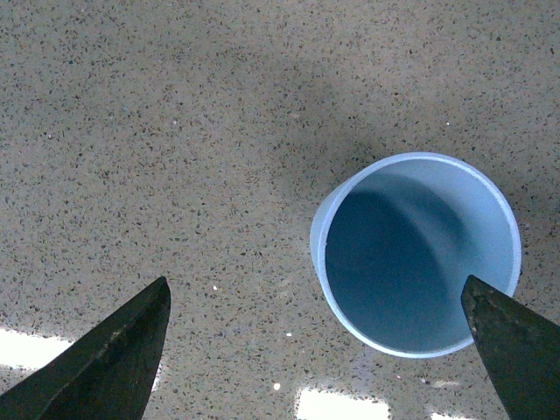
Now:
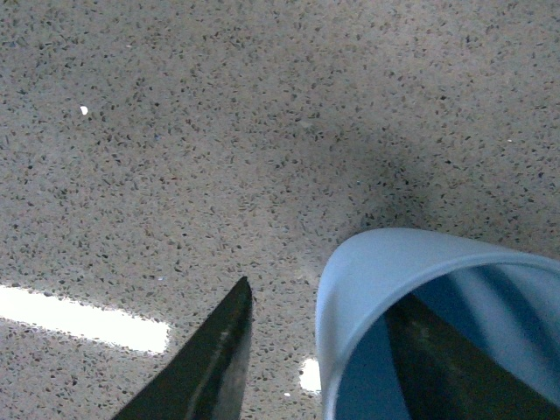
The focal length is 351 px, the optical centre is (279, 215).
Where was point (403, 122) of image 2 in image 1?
[367, 113]
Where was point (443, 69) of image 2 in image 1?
[394, 74]
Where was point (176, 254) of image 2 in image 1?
[197, 218]
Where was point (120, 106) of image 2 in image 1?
[154, 106]
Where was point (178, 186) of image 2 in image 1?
[199, 165]
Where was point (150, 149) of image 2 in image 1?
[177, 137]
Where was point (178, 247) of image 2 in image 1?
[199, 212]
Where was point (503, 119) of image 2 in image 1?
[441, 109]
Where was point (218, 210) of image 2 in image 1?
[230, 182]
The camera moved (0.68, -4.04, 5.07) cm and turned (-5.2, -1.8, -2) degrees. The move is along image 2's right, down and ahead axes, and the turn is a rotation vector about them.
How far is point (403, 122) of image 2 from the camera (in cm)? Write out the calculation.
Same point in image 1: (367, 113)
Lens distortion: small
With the camera's turn undone = (367, 113) rotated by (5.2, 1.8, 2) degrees = (386, 80)
Parallax in y = 80 - 122 = -42 px
Pixels from centre = 80 - 215 = -135 px
Depth = (focal length * move down - pixels from centre * move ahead) / parallax = (351 * (-4.04) - (-135) * 5.07) / (-42) = (-1418.04 - (-684.45)) / (-42) = -733.59 / (-42) = 17.5 cm
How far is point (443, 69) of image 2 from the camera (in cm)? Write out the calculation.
Same point in image 1: (394, 74)
Lens distortion: small
With the camera's turn undone = (394, 74) rotated by (5.2, 1.8, 2) degrees = (417, 38)
Parallax in y = 38 - 69 = -31 px
Pixels from centre = 38 - 215 = -177 px
Depth = (focal length * move down - pixels from centre * move ahead) / parallax = (351 * (-4.04) - (-177) * 5.07) / (-31) = (-1418.04 - (-897.39)) / (-31) = -520.65 / (-31) = 16.8 cm
